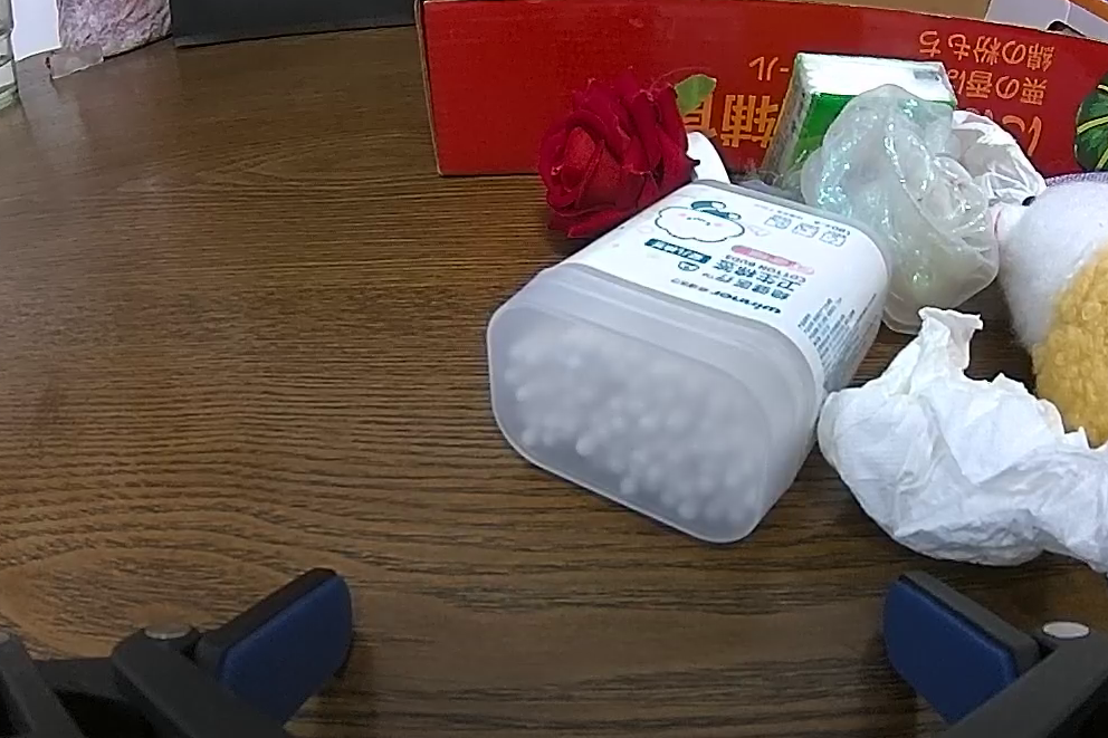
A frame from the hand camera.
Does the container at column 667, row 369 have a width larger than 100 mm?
nope

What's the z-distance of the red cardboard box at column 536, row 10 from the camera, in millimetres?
about 265 mm

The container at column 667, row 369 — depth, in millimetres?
about 156 mm

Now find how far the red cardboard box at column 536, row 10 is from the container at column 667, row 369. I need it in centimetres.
about 17.0 cm

